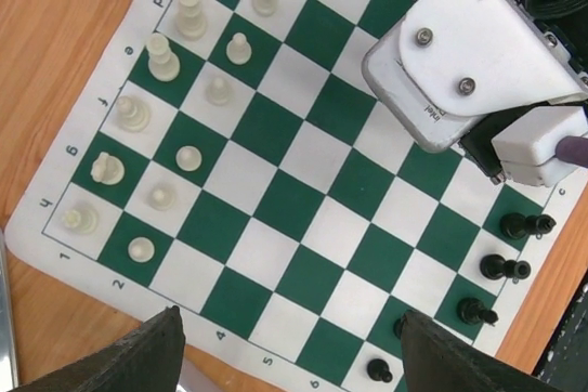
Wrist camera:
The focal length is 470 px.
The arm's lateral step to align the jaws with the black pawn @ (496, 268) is 5.6 in right.
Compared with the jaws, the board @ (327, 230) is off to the right.
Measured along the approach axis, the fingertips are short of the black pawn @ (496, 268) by 4.9 in.
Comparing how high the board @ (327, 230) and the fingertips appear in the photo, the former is higher.
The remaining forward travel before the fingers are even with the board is 5.5 in.
